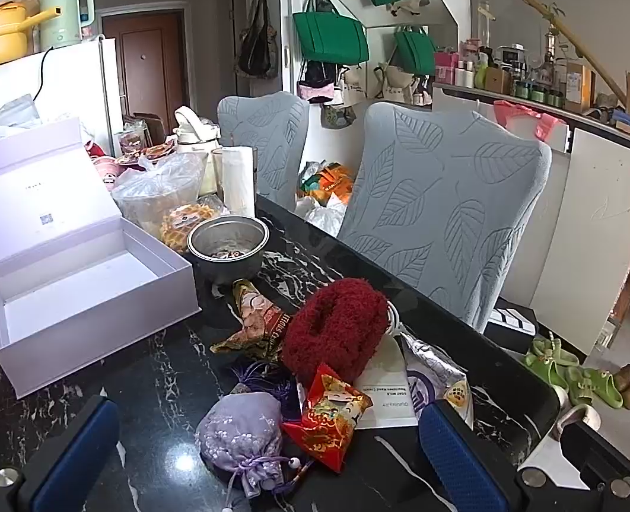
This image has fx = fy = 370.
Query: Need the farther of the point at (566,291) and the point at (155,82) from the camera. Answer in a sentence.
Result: For the point at (566,291) versus the point at (155,82), the deeper object is the point at (155,82).
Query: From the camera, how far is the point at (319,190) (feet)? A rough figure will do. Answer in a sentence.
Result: The camera is separated from the point at (319,190) by 7 ft.
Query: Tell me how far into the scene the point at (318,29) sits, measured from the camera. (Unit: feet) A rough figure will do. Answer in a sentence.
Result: The estimated depth of the point at (318,29) from the camera is 6 ft.
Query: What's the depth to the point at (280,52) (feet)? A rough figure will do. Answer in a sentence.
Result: The point at (280,52) lies at roughly 6 ft from the camera.
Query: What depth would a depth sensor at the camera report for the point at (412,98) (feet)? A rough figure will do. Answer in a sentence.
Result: Seen from the camera, the point at (412,98) lies at a depth of 8 ft.
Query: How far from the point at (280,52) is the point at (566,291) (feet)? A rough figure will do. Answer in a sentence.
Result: Measured point to point, the point at (566,291) and the point at (280,52) are 6 ft apart.
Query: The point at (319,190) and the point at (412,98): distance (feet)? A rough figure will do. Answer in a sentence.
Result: The distance from the point at (319,190) to the point at (412,98) is 4 ft.
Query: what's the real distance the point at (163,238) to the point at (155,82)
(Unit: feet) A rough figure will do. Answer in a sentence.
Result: The distance from the point at (163,238) to the point at (155,82) is 13 ft.
